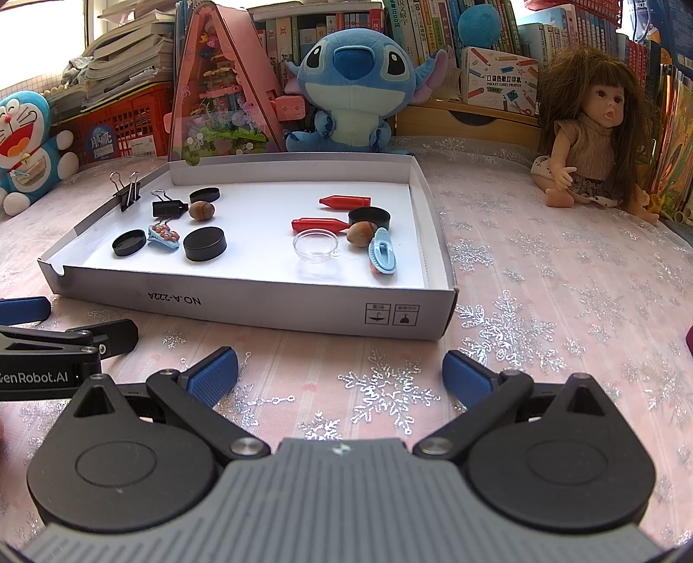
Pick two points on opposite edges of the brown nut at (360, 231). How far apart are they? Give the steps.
Actual span ~ 1.9 cm
Endpoints: (354, 245), (366, 221)
Span in the image = sqrt((366 - 354)**2 + (245 - 221)**2) = 27 px
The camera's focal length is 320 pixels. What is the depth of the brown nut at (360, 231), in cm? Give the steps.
Distance = focal length * actual span / span in the image = 320 * 1.9 / 27 = 22.5 cm
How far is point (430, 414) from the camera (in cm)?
13.3
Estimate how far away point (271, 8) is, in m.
0.38
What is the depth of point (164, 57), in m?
0.39
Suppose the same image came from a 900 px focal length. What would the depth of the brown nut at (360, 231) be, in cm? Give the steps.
Distance = focal length * actual span / span in the image = 900 * 1.9 / 27 = 63.3 cm
